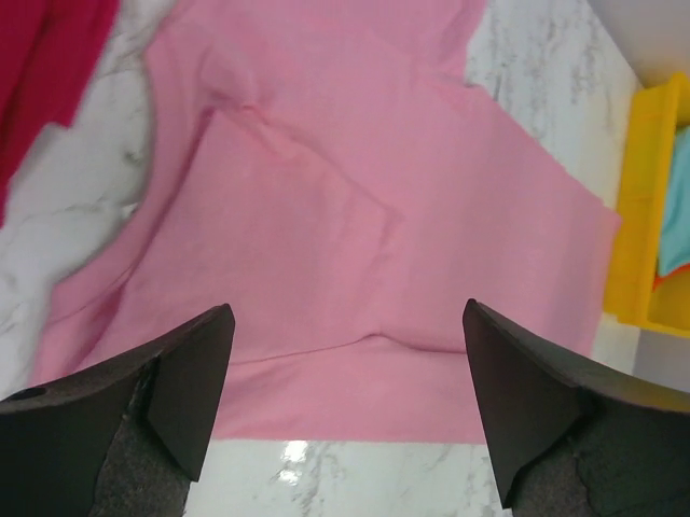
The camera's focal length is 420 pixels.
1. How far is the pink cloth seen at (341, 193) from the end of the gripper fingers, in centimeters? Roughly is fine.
Estimated at 20 centimetres.
